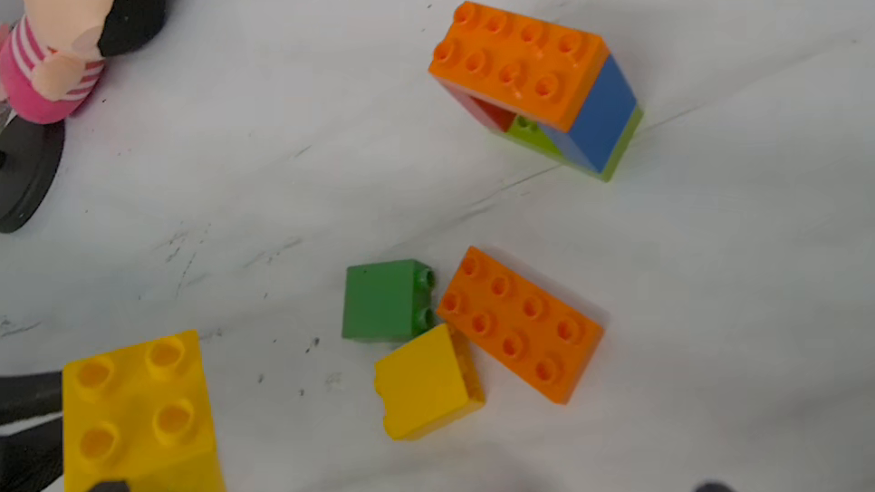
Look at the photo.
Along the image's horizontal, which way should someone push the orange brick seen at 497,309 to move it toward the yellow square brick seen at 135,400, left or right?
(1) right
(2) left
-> (2)
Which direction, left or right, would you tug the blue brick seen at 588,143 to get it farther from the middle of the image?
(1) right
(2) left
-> (1)
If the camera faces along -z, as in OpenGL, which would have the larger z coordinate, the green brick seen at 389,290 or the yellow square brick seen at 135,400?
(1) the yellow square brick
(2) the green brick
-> (1)
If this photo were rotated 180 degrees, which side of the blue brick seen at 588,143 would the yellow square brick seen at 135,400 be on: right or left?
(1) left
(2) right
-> (2)
